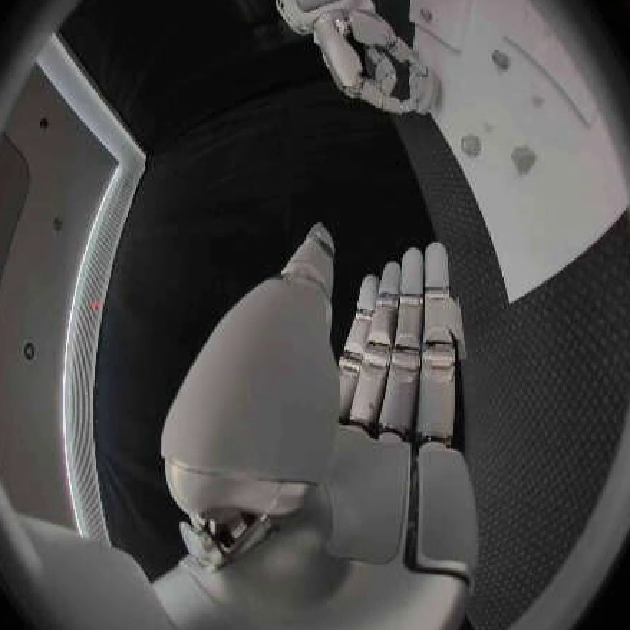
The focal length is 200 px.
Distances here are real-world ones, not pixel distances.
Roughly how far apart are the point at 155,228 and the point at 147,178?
2.063 feet

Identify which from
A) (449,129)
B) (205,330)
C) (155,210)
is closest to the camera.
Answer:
(449,129)

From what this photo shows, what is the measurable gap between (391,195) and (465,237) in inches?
22.26

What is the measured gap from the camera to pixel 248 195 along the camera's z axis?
2.709 ft

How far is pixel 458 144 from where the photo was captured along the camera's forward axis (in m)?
0.20

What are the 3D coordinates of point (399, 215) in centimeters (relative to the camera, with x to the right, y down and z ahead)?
(33.3, -30.8, 69.6)

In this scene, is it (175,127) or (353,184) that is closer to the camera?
(353,184)

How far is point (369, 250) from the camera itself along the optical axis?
2.242 ft

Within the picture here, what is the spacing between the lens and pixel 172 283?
771 millimetres

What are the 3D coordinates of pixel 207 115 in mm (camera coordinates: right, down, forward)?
(-820, -1232, 1071)

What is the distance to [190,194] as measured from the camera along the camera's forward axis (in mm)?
903

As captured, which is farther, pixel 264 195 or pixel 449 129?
pixel 264 195

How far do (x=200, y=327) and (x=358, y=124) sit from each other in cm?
111.7

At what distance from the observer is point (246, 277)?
72.4 centimetres

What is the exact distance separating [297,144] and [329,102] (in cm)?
38.9

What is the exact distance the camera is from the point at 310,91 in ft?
3.27

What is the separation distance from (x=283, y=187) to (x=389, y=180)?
0.47 metres

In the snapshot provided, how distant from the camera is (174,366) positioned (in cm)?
67.2

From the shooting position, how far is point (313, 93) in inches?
38.74

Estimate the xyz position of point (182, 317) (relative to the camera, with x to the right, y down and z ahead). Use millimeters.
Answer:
(-555, 12, 720)

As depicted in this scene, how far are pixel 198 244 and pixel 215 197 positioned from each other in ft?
0.75

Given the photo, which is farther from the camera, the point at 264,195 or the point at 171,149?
the point at 171,149

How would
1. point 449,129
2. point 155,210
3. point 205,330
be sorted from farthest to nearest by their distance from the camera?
point 155,210, point 205,330, point 449,129
